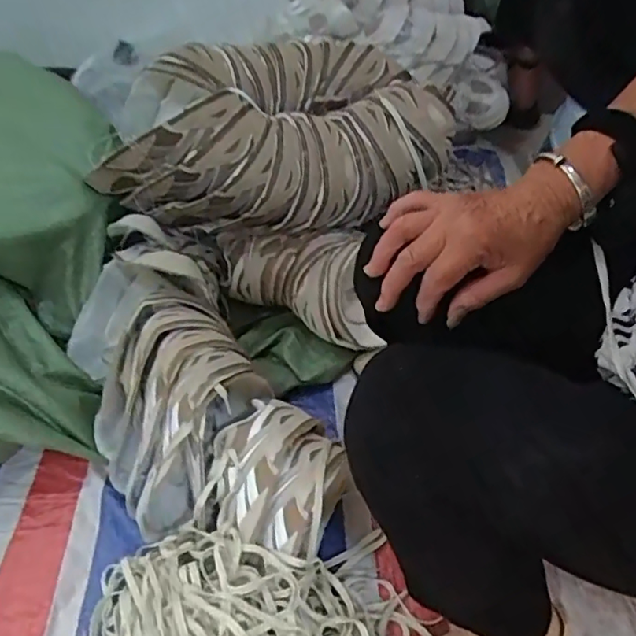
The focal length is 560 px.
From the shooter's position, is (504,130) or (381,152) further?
(504,130)

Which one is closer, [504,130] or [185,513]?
[185,513]

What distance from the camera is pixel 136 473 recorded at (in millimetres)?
676

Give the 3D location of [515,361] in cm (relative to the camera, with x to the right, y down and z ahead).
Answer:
(15.3, 3.4, 43.2)

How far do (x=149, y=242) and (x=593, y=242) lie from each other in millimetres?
598

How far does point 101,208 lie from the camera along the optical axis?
790 mm

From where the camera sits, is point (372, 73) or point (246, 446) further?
point (372, 73)

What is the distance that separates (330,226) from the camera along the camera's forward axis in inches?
32.28

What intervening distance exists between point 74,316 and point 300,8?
27.66 inches

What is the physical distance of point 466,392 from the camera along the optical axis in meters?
0.43

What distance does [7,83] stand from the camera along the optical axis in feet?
2.53

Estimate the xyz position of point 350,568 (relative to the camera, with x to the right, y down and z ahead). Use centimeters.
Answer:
(3.9, 30.0, 66.9)

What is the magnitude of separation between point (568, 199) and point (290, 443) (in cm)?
38.2

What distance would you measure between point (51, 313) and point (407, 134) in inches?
22.51

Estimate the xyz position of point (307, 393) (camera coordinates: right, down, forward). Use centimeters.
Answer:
(-1.6, 11.4, 83.7)

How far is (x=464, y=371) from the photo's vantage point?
428mm

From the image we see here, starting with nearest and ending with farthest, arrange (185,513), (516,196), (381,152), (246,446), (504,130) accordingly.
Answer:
(516,196) < (246,446) < (185,513) < (381,152) < (504,130)

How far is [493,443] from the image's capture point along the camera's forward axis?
433 millimetres

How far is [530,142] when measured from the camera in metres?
1.27

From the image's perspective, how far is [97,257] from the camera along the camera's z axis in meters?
0.81

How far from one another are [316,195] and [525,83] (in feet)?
2.77

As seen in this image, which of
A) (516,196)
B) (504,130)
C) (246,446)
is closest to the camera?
(516,196)

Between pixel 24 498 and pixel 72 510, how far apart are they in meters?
0.08
